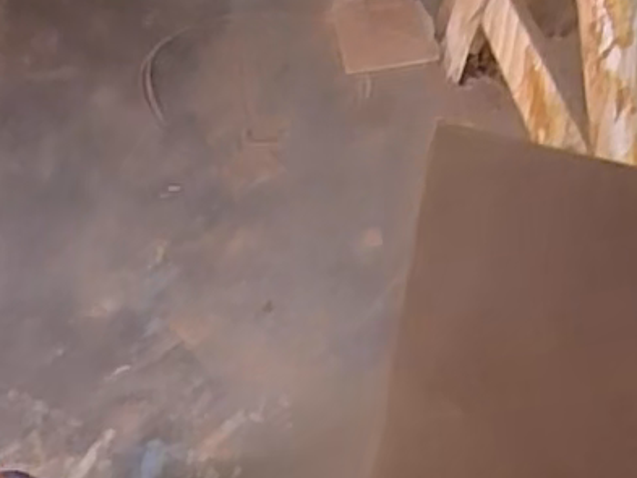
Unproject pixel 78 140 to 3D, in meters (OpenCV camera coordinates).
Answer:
(-0.367, -0.154, 1.436)

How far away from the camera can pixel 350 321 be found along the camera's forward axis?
4.440 ft

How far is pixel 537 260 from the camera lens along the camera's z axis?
46.1 centimetres

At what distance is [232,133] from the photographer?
145.9 cm

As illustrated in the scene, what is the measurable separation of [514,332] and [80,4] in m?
1.205

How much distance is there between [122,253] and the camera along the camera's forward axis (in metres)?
1.382

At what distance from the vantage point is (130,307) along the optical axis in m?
1.352

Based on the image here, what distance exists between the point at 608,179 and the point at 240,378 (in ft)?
3.054

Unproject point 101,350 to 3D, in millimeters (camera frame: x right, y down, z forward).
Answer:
(-300, 151, 1329)

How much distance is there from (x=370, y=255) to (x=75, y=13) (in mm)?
609

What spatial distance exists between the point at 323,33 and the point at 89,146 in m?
0.418

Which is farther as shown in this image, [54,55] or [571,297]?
[54,55]

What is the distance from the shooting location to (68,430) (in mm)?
1298

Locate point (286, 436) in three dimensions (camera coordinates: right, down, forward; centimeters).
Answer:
(-4.3, 26.7, 131.4)

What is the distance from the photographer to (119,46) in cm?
147.6

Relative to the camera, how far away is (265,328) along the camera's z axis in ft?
4.453

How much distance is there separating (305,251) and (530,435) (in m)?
0.952

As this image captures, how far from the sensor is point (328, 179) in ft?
4.734

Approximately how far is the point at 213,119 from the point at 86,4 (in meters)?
0.282
